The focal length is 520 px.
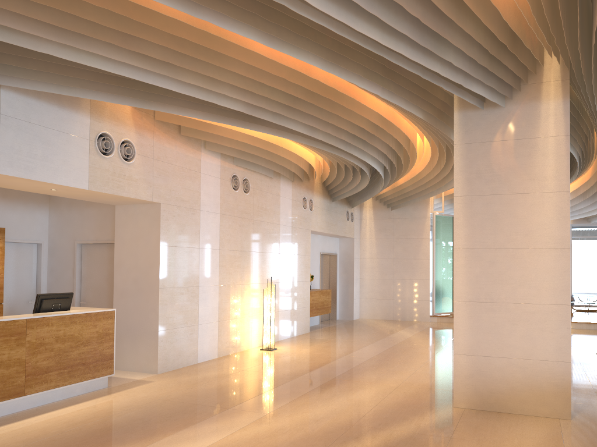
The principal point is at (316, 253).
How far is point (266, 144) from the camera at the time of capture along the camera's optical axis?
967 cm

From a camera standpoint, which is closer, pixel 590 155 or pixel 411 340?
pixel 590 155

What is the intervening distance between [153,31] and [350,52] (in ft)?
6.15

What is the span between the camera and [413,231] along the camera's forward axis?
16.3 meters

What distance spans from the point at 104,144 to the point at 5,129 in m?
1.57

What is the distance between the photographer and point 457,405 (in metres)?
6.08

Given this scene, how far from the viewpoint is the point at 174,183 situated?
26.8ft

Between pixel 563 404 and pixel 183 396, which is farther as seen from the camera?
pixel 183 396

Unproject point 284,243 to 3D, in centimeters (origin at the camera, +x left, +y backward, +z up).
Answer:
(72, -1182, 22)

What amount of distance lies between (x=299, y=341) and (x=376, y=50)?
7892 millimetres

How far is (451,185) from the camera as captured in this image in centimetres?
1180

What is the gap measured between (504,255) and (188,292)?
5.02 meters

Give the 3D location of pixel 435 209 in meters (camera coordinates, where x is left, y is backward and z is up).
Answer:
(-4.30, -18.60, 1.59)

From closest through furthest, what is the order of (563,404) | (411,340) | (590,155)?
(563,404), (590,155), (411,340)

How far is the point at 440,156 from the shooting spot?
1110 centimetres

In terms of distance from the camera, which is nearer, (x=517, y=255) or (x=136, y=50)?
(x=136, y=50)

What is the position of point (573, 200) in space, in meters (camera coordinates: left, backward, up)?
(-8.33, -16.71, 1.71)

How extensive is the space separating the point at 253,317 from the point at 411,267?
7259 millimetres

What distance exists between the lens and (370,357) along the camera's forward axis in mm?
9461

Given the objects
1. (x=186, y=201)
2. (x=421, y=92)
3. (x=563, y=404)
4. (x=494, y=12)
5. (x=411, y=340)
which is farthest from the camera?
(x=411, y=340)

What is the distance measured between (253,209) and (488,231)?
18.3 feet

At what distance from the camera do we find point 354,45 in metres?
4.99

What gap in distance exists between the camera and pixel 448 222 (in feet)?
54.2
